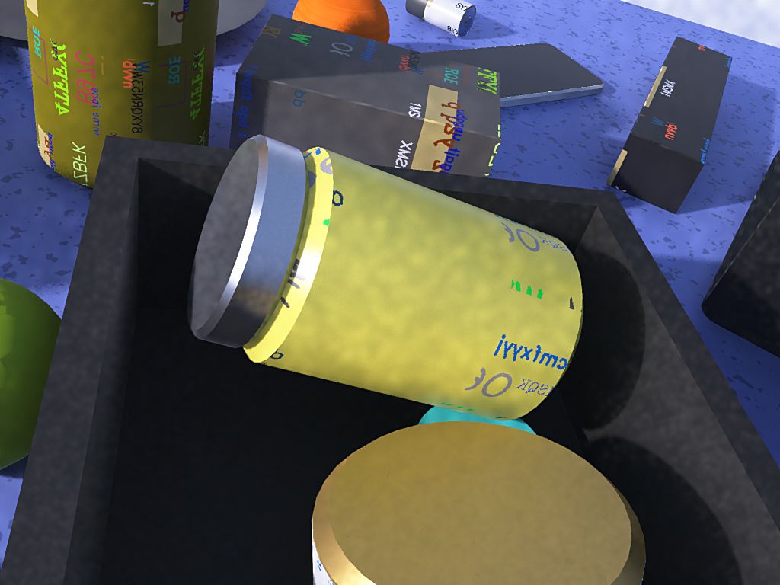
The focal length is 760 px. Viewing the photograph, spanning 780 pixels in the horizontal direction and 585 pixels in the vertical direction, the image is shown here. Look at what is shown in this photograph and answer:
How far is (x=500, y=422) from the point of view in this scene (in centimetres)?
27.8

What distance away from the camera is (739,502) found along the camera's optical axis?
0.715ft

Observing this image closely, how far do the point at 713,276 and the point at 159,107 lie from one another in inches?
12.00

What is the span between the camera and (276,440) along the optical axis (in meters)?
0.276

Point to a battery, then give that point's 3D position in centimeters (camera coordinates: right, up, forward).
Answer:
(445, 14), at (4.2, 21.3, 58.6)

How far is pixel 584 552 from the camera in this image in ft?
0.597

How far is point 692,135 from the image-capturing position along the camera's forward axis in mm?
468

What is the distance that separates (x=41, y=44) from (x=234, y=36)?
0.213 m

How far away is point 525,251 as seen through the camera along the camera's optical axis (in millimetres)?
238

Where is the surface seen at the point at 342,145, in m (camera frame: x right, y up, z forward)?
(-0.023, 0.072, 0.373)

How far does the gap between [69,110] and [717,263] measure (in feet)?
1.146

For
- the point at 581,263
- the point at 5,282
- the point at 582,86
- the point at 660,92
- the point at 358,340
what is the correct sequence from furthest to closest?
the point at 582,86, the point at 660,92, the point at 581,263, the point at 5,282, the point at 358,340

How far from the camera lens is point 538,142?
49.8 cm

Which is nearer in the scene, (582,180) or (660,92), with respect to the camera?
(582,180)

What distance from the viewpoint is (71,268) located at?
1.055ft

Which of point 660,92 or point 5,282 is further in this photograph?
point 660,92

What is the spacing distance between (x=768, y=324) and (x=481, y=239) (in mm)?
214

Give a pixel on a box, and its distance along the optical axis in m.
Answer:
(673,127), 0.470 m

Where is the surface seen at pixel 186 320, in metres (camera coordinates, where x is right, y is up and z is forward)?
(-0.083, -0.011, 0.310)
